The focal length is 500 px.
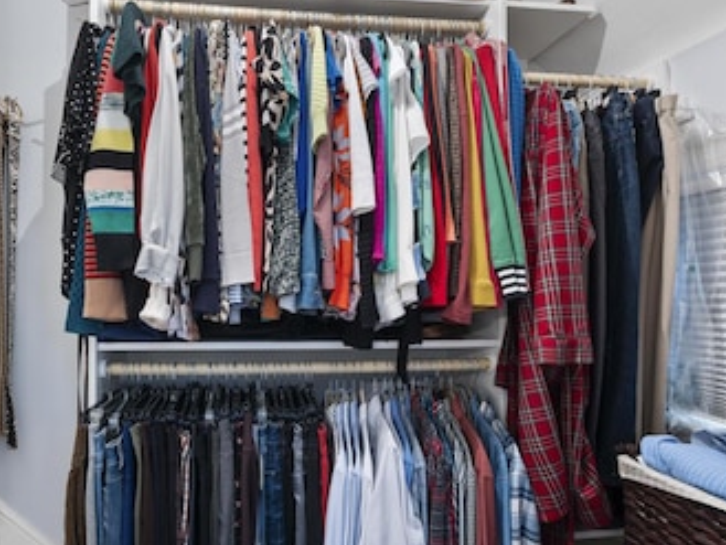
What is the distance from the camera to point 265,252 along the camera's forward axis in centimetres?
104

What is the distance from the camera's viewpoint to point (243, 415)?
108cm

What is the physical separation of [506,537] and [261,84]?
1.10 m

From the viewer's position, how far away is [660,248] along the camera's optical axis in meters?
1.30

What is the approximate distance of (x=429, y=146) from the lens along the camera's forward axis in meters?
1.16

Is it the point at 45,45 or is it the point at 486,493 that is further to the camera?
the point at 45,45

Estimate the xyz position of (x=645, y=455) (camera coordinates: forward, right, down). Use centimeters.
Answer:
(102, 51, 34)

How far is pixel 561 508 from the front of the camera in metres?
1.17

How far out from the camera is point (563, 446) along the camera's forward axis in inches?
48.9

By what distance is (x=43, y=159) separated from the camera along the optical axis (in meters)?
1.44

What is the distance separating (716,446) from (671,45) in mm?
969

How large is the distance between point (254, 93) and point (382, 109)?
0.93 ft

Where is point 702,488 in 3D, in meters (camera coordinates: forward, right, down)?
(0.91, 0.54, 0.36)

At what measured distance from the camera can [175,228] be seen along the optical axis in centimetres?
95

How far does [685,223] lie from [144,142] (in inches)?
48.5

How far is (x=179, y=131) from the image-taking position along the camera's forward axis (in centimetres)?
100

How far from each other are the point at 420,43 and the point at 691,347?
99cm

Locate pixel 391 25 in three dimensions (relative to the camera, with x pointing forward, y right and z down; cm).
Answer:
(132, 5, -62)

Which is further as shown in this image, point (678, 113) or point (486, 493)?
point (678, 113)

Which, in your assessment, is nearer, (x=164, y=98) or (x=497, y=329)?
(x=164, y=98)

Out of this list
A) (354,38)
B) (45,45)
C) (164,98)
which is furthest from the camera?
(45,45)

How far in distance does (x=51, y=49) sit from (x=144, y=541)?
1468 mm

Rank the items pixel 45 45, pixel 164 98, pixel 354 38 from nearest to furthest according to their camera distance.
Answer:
1. pixel 164 98
2. pixel 354 38
3. pixel 45 45
